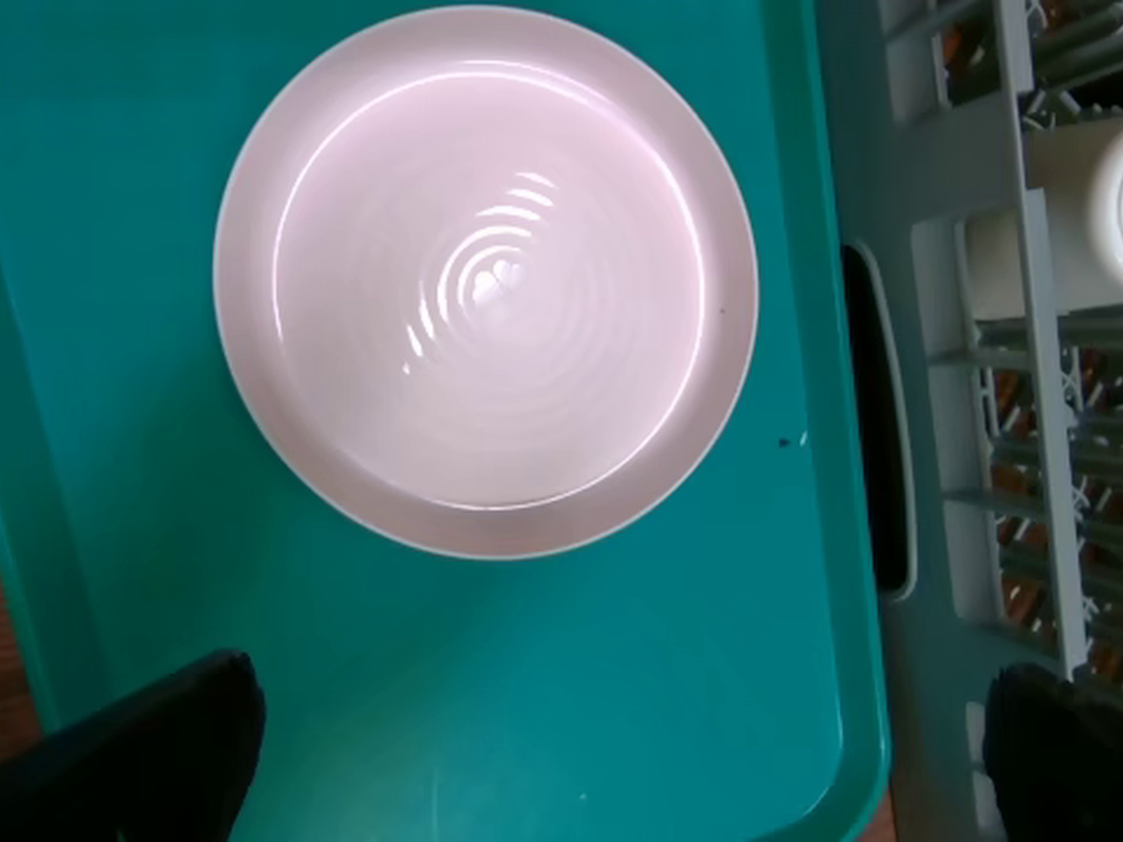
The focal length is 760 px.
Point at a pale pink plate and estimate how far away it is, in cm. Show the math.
Pixel: (487, 293)
Edges: (216, 283), (756, 283)
Span in the image = 756 - 216 = 540 px
Real span ≈ 18.6 cm
Distance from the camera = focal length · real span / span in the image = 760 · 18.6 / 540 = 26.2 cm
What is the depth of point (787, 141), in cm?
30.8
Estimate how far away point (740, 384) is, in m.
0.291
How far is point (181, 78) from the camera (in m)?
0.241
